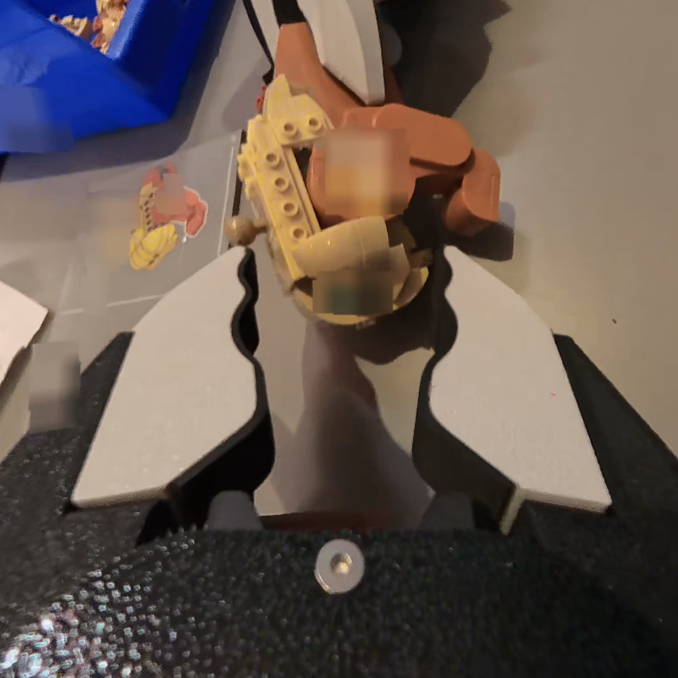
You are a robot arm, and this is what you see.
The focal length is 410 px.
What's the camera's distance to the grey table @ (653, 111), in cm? 13.2 cm
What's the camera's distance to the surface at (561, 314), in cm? 13.3 cm
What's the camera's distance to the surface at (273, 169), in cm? 12.0 cm
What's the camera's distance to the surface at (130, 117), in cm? 25.9 cm
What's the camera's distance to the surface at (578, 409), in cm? 7.5 cm
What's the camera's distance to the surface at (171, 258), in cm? 21.9 cm
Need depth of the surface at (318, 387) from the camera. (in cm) 16.6 cm
